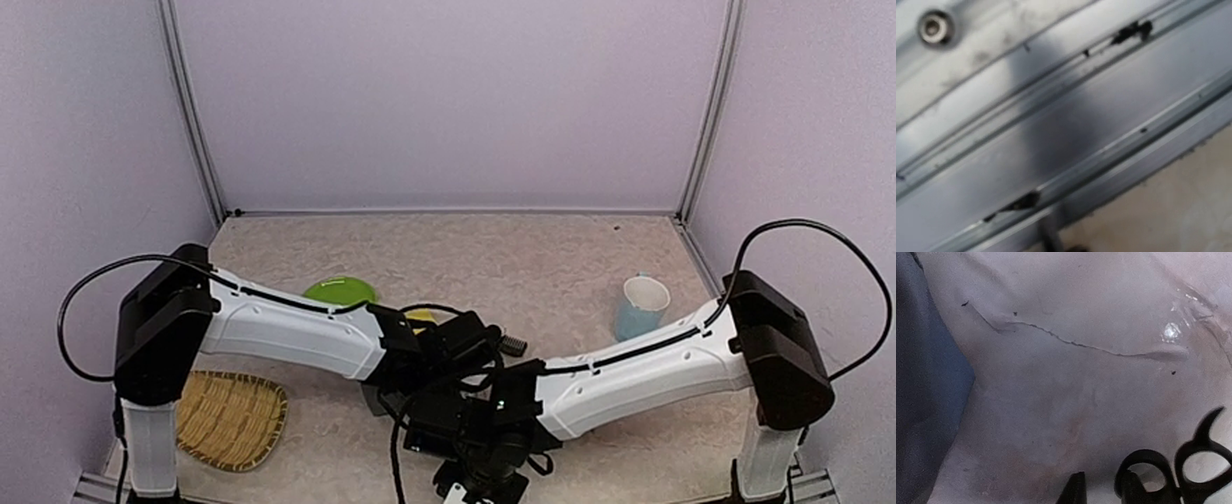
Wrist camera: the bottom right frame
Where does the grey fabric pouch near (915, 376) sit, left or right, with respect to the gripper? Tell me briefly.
Relative to the end effector, the grey fabric pouch near (915, 376) falls on the left.
